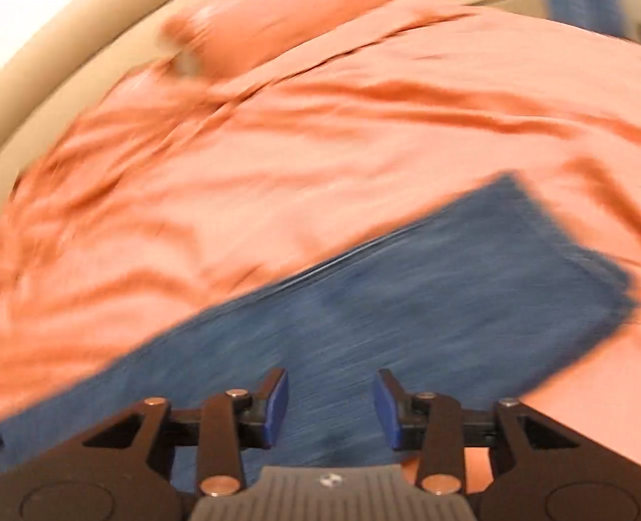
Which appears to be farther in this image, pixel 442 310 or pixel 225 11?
pixel 225 11

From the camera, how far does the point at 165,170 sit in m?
0.679

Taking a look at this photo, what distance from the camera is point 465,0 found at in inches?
39.11

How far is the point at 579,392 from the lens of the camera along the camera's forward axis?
181 mm

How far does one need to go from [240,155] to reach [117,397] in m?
0.405

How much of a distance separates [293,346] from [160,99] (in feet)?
2.474

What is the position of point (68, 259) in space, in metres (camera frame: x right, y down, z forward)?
(-0.550, -0.011, 0.678)

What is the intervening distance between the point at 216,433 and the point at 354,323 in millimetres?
229

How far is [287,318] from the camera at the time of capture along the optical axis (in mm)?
330

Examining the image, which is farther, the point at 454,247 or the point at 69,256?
the point at 69,256

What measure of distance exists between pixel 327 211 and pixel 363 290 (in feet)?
0.373

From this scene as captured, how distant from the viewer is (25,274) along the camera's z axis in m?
0.745

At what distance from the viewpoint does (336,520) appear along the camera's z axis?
0.045 meters

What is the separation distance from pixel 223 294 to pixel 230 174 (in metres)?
0.236

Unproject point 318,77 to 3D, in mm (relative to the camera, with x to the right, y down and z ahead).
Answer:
(-5, -348, 648)

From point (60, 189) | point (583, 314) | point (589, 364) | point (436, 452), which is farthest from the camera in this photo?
point (60, 189)

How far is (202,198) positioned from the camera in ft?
1.764

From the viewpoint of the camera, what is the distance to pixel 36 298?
643 mm

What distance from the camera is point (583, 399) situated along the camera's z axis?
175mm

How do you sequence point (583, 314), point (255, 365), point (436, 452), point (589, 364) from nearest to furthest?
point (436, 452), point (589, 364), point (583, 314), point (255, 365)

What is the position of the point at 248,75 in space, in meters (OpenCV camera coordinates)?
(-0.175, -0.447, 0.807)

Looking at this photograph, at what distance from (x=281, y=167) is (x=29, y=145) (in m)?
1.069

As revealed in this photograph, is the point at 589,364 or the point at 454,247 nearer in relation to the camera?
the point at 589,364
